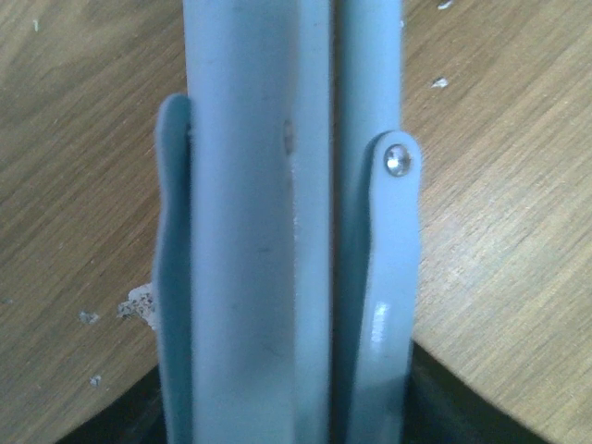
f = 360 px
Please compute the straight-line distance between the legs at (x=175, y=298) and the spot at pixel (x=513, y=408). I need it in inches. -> ~3.7 inches.
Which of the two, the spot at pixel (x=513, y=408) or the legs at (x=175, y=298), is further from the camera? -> The spot at pixel (x=513, y=408).
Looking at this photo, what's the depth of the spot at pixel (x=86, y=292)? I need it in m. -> ~0.098 meters.
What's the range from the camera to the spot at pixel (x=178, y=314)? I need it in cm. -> ~6.3 centimeters.
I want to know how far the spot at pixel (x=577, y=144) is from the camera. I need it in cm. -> ~9.3 centimeters.
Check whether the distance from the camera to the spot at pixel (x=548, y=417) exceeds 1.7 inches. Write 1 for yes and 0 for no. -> 1
